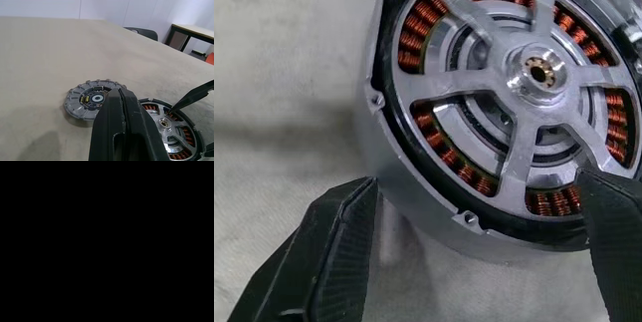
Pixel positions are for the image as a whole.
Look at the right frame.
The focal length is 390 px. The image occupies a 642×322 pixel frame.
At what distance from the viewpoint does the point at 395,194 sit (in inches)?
4.16

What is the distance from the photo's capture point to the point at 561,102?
0.115 metres

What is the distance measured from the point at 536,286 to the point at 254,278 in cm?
8.3

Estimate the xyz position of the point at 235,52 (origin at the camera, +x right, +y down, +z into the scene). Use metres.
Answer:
(-0.055, -0.031, 0.112)

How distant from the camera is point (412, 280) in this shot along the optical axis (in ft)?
0.349

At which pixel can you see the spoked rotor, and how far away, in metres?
(541,75), 0.115 metres

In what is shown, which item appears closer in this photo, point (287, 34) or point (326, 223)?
point (326, 223)

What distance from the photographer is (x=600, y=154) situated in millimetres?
111

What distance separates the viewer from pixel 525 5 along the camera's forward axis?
0.413 feet

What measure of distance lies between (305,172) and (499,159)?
5.3 cm

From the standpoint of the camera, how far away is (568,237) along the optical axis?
0.103 meters

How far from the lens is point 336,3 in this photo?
125mm

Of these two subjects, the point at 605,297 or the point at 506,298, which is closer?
the point at 605,297

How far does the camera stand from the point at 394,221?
109 millimetres

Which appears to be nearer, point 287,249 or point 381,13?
point 287,249

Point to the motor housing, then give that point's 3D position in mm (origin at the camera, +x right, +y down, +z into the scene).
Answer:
(515, 90), at (25, -20, 111)

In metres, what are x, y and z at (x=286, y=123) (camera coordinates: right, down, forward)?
(-0.039, -0.010, 0.109)

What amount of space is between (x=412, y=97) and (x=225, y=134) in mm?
50

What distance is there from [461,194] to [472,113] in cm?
2.4
